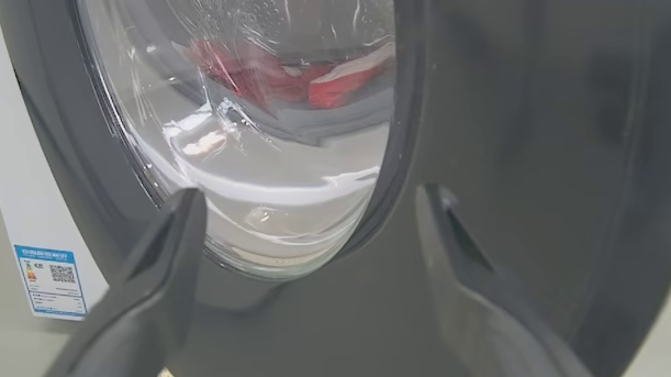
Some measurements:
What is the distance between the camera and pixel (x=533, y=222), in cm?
~13.2 cm
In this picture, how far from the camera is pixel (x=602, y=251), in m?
~0.123 m
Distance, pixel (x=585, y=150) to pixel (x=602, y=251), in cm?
~2.3 cm
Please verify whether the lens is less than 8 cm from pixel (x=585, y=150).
no
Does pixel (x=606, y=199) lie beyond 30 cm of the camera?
no
